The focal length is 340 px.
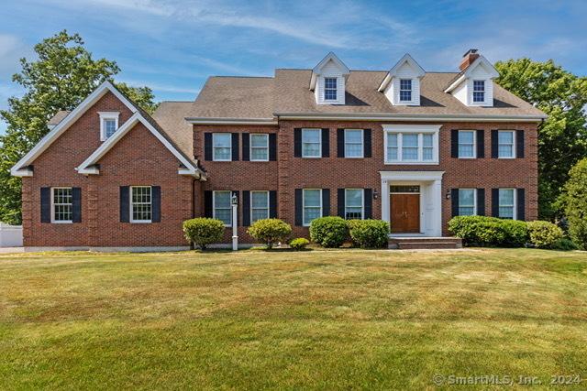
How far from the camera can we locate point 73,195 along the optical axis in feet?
54.1

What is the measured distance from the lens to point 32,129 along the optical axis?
90.4 feet

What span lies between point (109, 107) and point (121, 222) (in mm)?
6063

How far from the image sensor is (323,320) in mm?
5801

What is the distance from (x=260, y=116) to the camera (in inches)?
697

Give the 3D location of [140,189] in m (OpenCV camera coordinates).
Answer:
(-7.05, -0.30, 15.79)

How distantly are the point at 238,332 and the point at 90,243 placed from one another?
1314 cm

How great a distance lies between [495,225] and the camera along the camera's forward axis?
1633 centimetres

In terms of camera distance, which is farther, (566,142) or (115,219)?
(566,142)

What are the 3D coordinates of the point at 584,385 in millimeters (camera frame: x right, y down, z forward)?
(3483, 2282, 4090)

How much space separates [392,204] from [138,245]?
1274 cm

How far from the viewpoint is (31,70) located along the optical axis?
2903cm

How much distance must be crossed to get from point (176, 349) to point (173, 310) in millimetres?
1565

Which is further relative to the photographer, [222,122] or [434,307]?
[222,122]

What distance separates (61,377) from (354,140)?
1565 centimetres

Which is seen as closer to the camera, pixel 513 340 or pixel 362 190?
pixel 513 340

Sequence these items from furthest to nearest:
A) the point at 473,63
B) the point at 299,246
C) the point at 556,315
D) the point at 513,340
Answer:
1. the point at 473,63
2. the point at 299,246
3. the point at 556,315
4. the point at 513,340

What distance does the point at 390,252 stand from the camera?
46.7 ft

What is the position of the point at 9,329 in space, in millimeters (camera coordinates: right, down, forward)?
(-4472, 2110, 5387)

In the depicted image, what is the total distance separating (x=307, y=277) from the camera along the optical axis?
29.2 ft

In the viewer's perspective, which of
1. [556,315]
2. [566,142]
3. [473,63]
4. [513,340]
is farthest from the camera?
[566,142]

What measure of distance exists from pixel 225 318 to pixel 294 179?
12.0 metres

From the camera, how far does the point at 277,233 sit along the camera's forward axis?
15.6 meters
